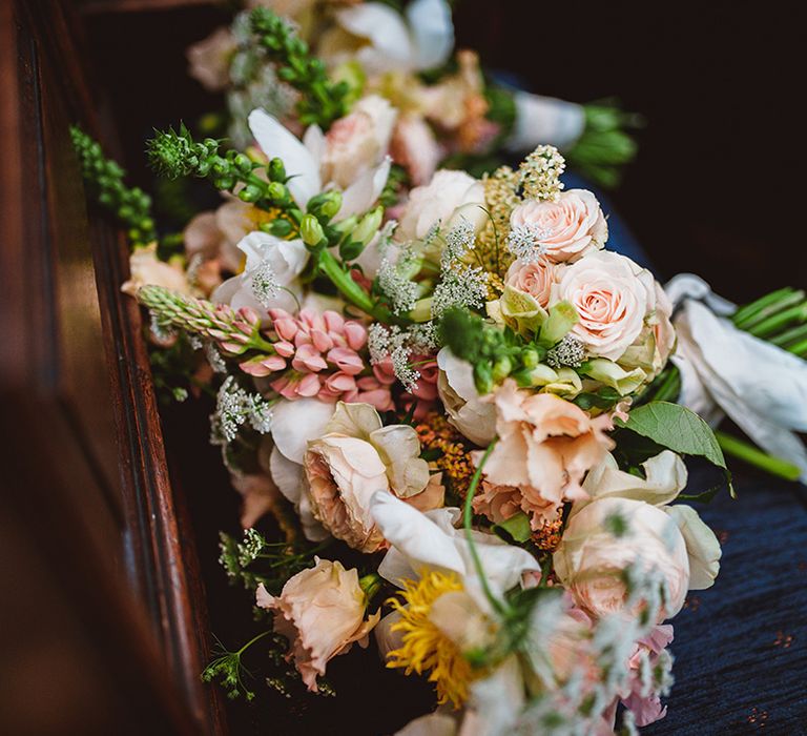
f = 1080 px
Depth comparison of the white open flower at <313, 165> and the cream rose at <361, 472>: the farther is the white open flower.
The actual distance between the white rose at <617, 554> and the point at <467, 33> is close to 54 centimeters.
The camera depth at the yellow flower center at <430, 638> is 48 centimeters.
In this image, the depth of the white rose at <617, 554> is roughly 48 centimeters.
The camera is separated from the flower stem at <471, 536> by 48 centimeters.
The camera is separated from the point at <577, 225> by 53 centimeters.
In the comparison between the point at <496, 315> and the point at <467, 33>, the closer to the camera is the point at <496, 315>.
Along the camera's viewing axis, the point at <22, 445> is 40 centimeters out.
